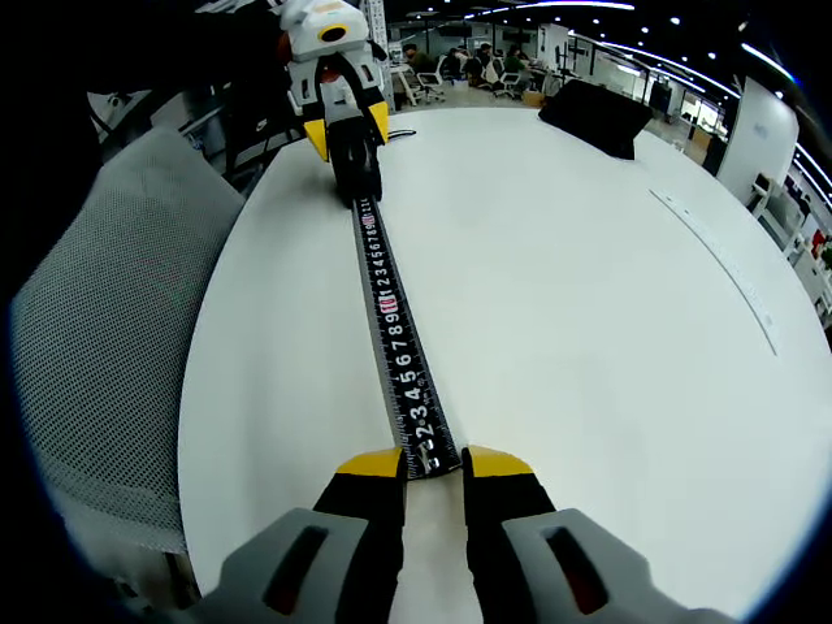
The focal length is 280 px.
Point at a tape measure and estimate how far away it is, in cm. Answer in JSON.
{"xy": [414, 408], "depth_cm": 13.1}
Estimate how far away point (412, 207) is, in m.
0.250
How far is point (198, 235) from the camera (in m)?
0.233
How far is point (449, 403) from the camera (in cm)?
14.3
